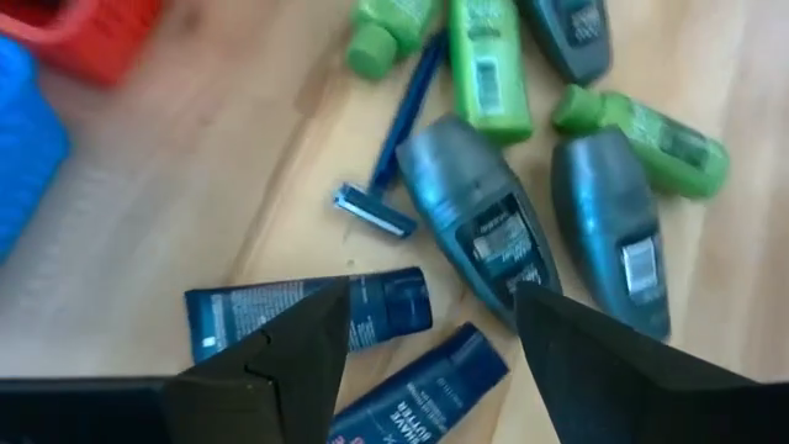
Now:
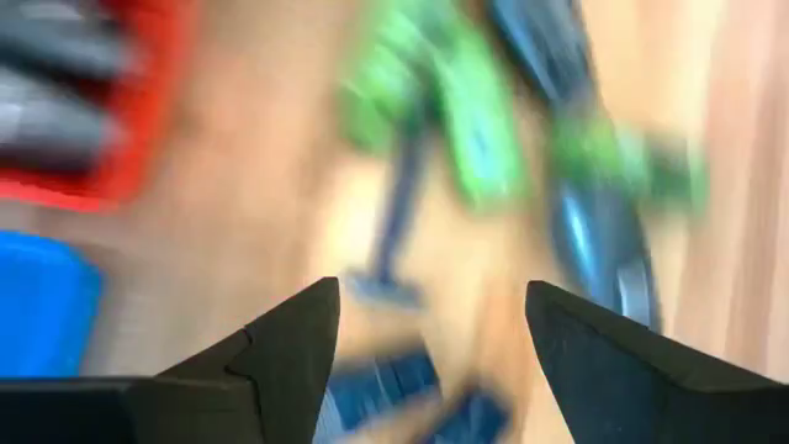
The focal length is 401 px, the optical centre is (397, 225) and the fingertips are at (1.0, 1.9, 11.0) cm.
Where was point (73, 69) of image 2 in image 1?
out of view
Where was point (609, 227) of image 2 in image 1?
[617, 182]
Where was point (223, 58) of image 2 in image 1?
out of view
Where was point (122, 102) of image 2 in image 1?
out of view
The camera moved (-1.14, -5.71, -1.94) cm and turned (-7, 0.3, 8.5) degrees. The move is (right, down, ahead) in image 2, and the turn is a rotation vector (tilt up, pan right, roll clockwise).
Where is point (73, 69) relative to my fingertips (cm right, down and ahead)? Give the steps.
Match in image 1: out of view, so can't triangulate
Estimated depth ≈ 16.3 cm
Right of the camera ≈ -13.4 cm
Down from the camera ≈ -6.4 cm
From the fingertips = (right, down, depth) - fingertips = (-13.4, -6.4, 16.3) - (1.0, 1.9, 11.0) = (-14.4, -8.3, 5.3) cm
Between the fingers? no
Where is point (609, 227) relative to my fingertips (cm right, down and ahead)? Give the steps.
Match in image 1: (617, 182)
Lens distortion: small
Corrected for the turn = (617, 182) rotated by (7, -0.3, -8.5) degrees = (607, 99)
Parallax in y = 99 - 227 = -128 px
Pixels from centre = 99 - 225 = -126 px
Depth = (focal length · move down - pixels from centre · move ahead) / parallax = (401 · (-5.71) - (-126) · (-1.94)) / (-128) = (-2289.71 - 244.44) / (-128) = -2534.15 / (-128) = 19.8 cm
Right of the camera = (x - centre x) · depth / focal length = (609 - 397) · 19.8 / 401 = 10.5 cm
Down from the camera = (y - centre y) · depth / focal length = (227 - 225) · 19.8 / 401 = 0.1 cm
From the fingertips = (right, down, depth) - fingertips = (10.5, 0.1, 19.8) - (1.0, 1.9, 11.0) = (9.5, -1.8, 8.8) cm
Between the fingers? no
